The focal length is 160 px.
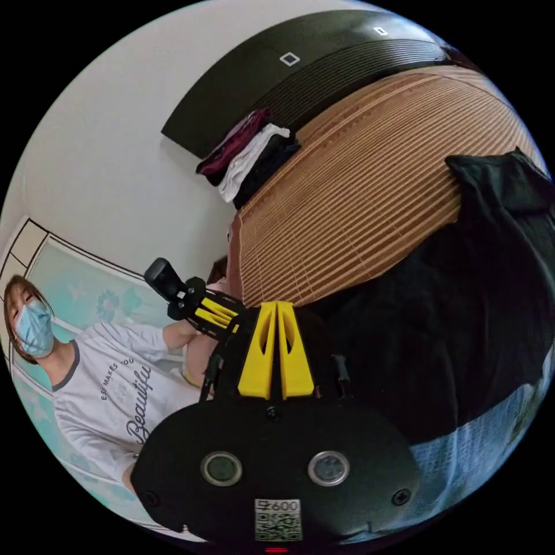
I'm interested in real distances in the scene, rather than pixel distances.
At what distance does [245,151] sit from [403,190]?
0.565 meters

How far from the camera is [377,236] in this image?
21.9cm

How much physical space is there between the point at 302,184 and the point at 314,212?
138 millimetres

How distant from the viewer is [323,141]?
0.408m

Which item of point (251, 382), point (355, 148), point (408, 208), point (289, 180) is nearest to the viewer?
point (251, 382)

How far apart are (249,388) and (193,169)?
4.474ft

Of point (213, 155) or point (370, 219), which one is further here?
point (213, 155)

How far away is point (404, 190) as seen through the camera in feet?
0.637

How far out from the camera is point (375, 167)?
0.809 feet

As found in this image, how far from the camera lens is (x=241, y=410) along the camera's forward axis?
0.147ft

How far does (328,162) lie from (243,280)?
1.319 ft

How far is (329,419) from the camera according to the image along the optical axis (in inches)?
1.62

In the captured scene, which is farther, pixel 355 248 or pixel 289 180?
pixel 289 180

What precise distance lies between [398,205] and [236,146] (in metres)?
0.598

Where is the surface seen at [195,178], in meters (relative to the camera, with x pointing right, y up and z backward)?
(-0.600, 0.785, -0.969)

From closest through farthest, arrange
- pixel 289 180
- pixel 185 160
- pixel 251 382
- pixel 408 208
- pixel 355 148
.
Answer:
pixel 251 382 → pixel 408 208 → pixel 355 148 → pixel 289 180 → pixel 185 160

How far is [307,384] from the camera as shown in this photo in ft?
0.193

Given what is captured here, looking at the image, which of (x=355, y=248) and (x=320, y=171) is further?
(x=320, y=171)

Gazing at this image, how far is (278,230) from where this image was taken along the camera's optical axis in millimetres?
399

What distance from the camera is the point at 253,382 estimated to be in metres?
0.060

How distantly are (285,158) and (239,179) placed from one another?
20.5cm

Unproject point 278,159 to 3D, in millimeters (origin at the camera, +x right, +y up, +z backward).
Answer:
(9, 494, -533)

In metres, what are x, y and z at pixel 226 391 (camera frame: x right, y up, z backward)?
(-0.020, -0.042, -0.055)
